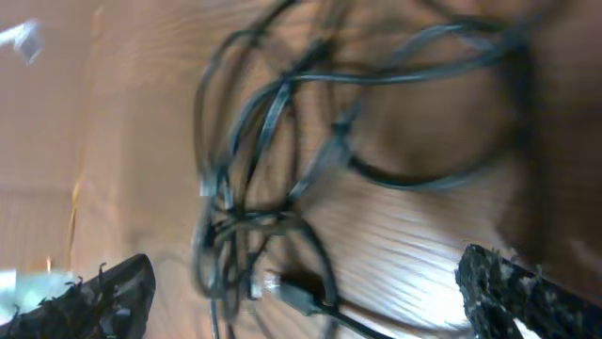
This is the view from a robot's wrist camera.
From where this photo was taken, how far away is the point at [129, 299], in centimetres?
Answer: about 8 centimetres
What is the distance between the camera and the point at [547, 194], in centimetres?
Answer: about 10 centimetres
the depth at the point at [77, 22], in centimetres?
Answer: about 73 centimetres
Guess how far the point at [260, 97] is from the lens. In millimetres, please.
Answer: about 218 millimetres
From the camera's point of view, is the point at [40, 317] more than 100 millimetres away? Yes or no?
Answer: no
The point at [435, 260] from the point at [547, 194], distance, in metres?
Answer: about 0.05 metres
